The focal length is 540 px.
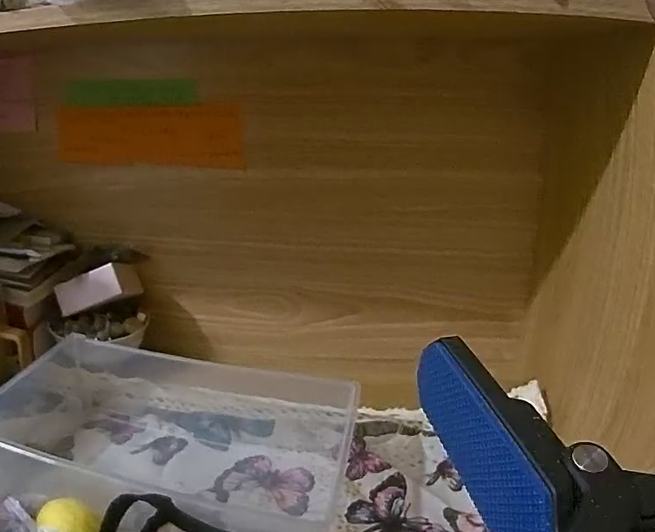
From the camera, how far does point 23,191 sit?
53.0cm

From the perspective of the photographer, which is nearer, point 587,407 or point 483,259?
point 587,407

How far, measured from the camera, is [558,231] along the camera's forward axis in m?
0.48

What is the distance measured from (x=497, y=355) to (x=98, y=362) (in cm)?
41.8

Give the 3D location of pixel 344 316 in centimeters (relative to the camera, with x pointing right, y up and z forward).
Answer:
(1.9, -5.3, 57.5)

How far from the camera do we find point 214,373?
42.3 centimetres

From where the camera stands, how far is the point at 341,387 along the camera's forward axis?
41.4 cm

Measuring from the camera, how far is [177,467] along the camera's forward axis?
0.40 m

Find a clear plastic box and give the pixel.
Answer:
(291,496)

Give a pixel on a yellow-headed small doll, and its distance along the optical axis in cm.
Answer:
[64,528], 26.6 cm

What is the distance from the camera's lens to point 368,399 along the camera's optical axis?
60.3 cm

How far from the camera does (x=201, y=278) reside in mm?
562

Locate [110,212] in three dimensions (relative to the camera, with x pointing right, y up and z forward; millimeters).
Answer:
(-230, 55, 539)

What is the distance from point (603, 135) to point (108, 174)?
47.7 centimetres

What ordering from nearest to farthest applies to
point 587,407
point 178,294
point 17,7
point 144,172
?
point 17,7, point 587,407, point 144,172, point 178,294

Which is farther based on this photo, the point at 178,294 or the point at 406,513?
the point at 178,294

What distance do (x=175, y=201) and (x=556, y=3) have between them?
40.5 cm

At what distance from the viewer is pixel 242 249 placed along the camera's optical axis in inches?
21.75

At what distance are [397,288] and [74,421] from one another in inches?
13.41
